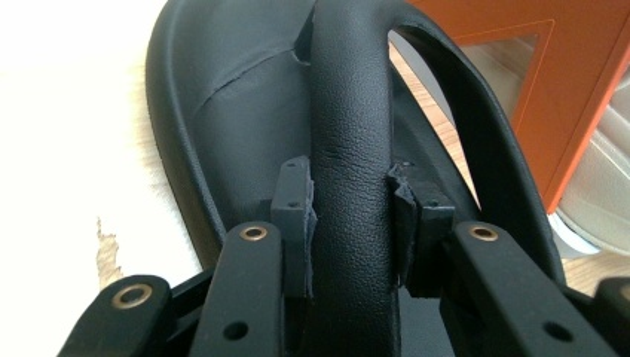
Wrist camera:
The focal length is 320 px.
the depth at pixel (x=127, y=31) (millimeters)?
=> approx. 149 mm
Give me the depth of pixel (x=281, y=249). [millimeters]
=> approx. 69 mm
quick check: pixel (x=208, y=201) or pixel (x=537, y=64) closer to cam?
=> pixel (x=208, y=201)
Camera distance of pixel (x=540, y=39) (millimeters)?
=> approx. 135 mm
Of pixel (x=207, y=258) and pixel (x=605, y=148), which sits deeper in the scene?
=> pixel (x=605, y=148)
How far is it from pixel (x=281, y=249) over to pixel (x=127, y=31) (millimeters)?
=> approx. 140 mm
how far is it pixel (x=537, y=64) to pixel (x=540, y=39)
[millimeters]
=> approx. 10 mm
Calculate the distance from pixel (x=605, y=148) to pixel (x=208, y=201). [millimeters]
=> approx. 165 mm
